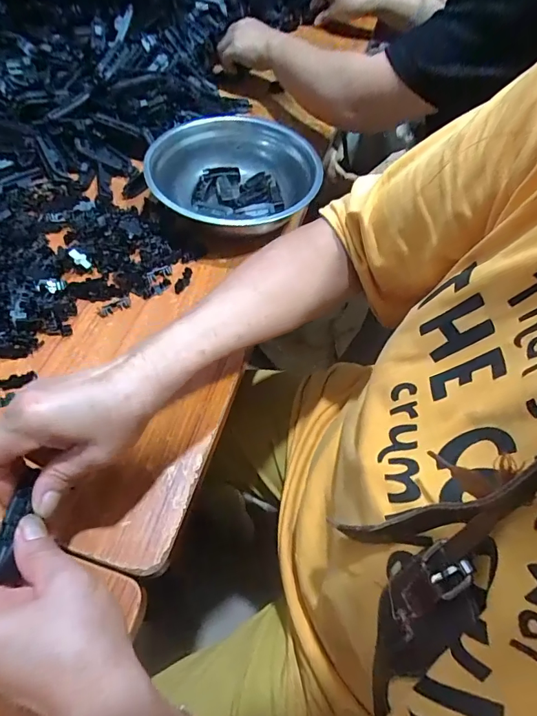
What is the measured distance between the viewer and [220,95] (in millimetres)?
679

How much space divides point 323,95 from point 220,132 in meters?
0.140

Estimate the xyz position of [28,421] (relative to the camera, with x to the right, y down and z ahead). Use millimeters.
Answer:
(-147, 39, 255)

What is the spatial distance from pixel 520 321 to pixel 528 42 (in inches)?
15.81

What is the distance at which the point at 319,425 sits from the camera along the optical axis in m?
0.466

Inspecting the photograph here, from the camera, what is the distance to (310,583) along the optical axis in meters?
0.356

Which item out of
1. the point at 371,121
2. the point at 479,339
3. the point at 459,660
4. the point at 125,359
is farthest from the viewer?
the point at 371,121

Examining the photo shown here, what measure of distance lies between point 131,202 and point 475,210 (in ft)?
1.367

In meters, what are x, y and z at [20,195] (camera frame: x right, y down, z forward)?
(-0.308, -0.201, 0.519)

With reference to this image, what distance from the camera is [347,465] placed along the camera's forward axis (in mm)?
322

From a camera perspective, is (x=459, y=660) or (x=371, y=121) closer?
(x=459, y=660)

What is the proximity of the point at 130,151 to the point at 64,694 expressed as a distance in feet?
1.951

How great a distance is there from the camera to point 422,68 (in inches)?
18.83

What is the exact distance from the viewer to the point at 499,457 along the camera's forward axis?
228 millimetres

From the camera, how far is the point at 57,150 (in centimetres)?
55.0

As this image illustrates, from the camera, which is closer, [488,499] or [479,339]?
[488,499]

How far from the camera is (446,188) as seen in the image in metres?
0.277

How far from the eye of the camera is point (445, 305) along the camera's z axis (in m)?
0.271

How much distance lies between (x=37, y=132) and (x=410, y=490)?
0.613 m

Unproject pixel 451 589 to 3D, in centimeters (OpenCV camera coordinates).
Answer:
(8.7, 11.1, 20.8)

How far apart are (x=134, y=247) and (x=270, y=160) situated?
0.702ft

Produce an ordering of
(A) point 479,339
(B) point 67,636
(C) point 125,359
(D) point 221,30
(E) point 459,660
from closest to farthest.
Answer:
(E) point 459,660 < (B) point 67,636 < (A) point 479,339 < (C) point 125,359 < (D) point 221,30

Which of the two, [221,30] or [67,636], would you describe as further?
[221,30]
